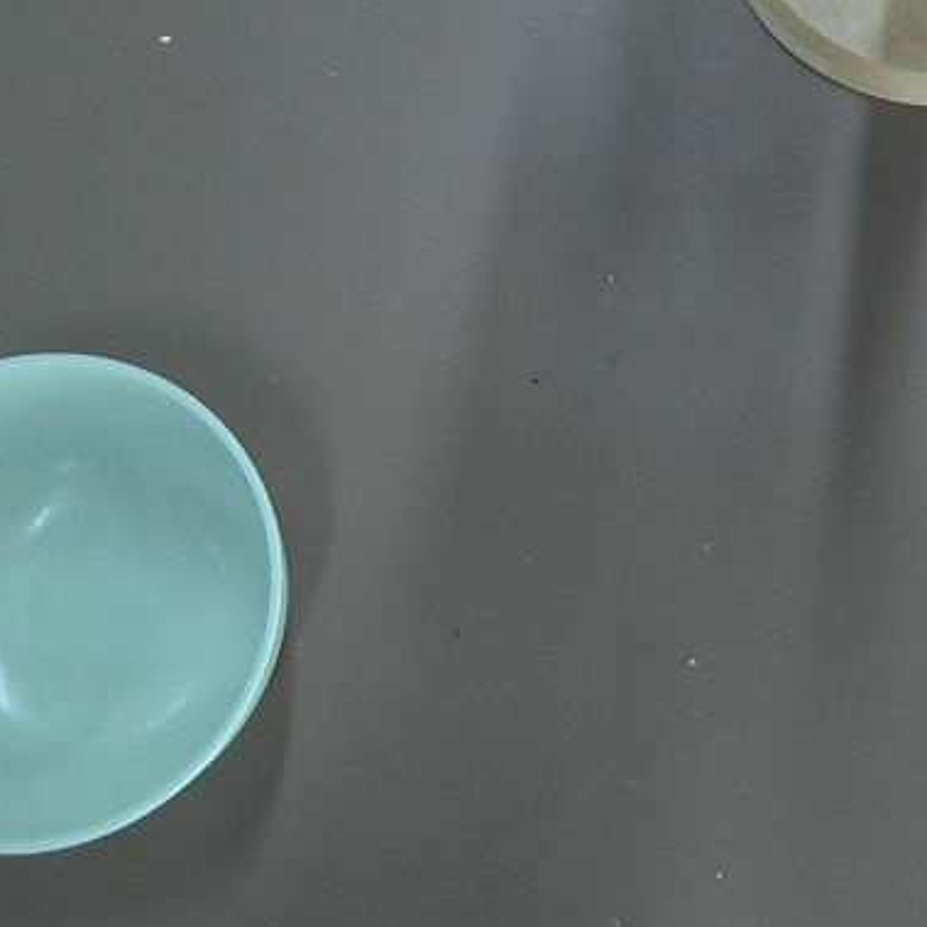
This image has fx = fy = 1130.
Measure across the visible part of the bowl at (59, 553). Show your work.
Physical size ≈ 13.5 cm
Edge pixels: (61, 355), (61, 847)
Size in pixels = 847 − 355 = 492 px
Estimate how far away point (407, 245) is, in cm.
38.7
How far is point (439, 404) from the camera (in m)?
0.38
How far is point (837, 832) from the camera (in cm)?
34.7
